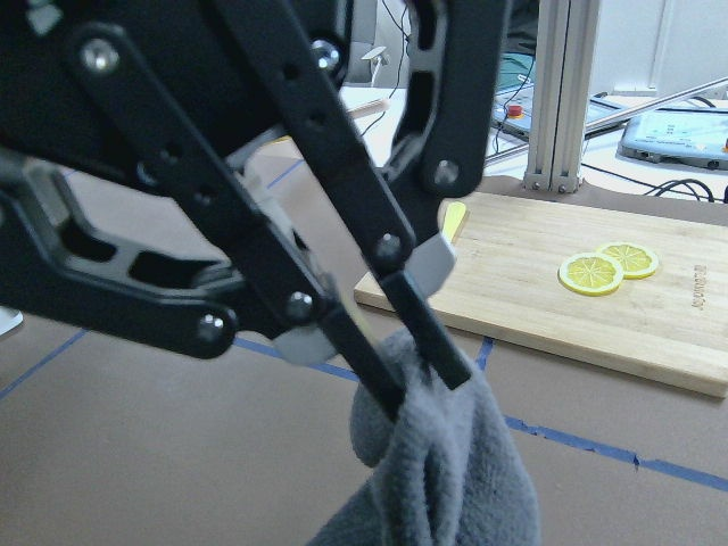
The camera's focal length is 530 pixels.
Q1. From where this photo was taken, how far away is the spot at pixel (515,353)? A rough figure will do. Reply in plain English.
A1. 46cm from the camera.

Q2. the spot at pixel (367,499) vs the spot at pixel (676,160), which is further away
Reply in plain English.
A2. The spot at pixel (676,160) is more distant.

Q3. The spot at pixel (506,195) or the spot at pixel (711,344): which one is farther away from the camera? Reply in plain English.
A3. Looks like the spot at pixel (506,195).

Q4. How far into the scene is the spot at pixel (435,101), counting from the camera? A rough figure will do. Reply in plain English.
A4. Around 10cm.

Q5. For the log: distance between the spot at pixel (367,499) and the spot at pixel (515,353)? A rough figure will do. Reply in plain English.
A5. Estimated: 34cm.

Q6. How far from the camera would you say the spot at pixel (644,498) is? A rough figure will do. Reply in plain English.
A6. I'd estimate 34cm.

